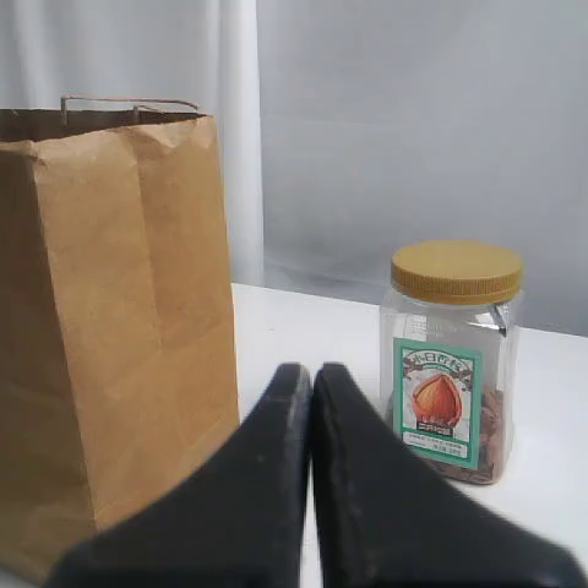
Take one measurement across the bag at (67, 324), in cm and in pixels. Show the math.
Actual span ≈ 21.8 cm
Edge pixels: (59, 138), (78, 539)
Apparent span = √((78 − 59)² + (539 − 138)²) = 401 px
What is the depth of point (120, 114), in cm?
41.9
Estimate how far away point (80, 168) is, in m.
0.292
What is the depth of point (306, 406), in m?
0.100
